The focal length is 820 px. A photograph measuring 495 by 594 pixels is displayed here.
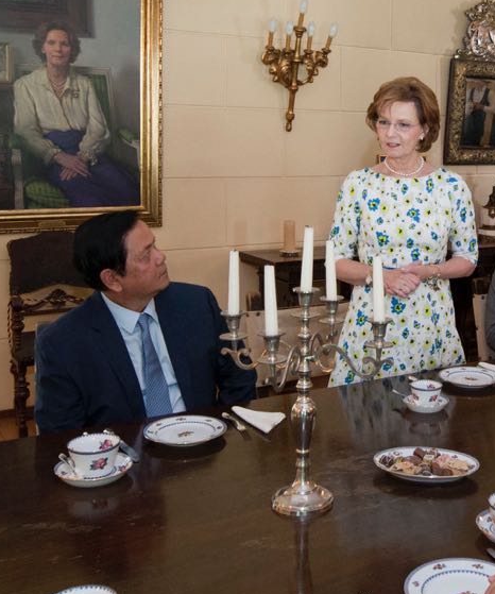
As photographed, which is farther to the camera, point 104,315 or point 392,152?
point 392,152

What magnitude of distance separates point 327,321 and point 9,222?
10.7 feet

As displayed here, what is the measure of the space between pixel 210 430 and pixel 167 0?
3.49m

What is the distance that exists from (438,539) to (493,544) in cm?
11

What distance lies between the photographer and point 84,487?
1.99 metres

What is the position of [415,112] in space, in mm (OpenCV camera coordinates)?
(691, -758, 3251)

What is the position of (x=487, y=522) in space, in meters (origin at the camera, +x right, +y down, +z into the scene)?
(0.49, 0.45, 1.70)

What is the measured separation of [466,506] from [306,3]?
13.9ft

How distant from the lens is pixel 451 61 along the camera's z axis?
237 inches

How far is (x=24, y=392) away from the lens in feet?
15.4

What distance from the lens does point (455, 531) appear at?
5.73 feet

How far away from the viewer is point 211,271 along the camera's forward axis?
5.44 meters

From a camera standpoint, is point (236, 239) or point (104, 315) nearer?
point (104, 315)

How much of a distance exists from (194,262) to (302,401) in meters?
3.53

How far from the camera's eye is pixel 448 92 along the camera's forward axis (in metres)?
6.09

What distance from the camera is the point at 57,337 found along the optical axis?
2552mm

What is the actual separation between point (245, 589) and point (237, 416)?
0.92 meters

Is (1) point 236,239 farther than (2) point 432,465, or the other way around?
(1) point 236,239

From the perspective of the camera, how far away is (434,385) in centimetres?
258

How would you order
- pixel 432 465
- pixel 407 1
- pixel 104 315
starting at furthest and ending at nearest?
pixel 407 1 > pixel 104 315 > pixel 432 465

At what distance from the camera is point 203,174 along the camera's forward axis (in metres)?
5.31

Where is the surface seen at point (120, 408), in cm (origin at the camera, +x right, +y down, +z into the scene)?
(-38, 33, 257)

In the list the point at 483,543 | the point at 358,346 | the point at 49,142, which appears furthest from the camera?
the point at 49,142
